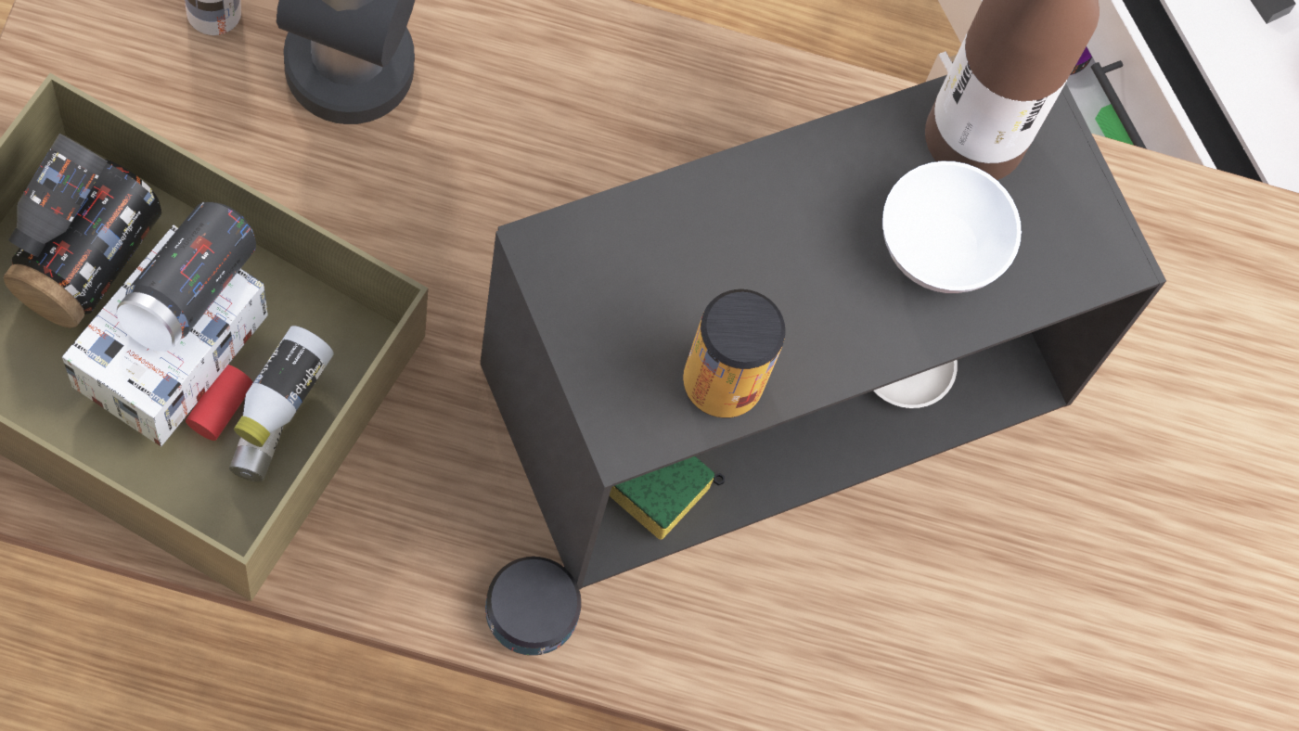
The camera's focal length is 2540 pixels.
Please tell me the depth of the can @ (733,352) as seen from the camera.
~6.4 feet.
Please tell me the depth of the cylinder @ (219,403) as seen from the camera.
~7.6 feet.
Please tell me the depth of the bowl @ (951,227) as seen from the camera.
~7.0 feet.
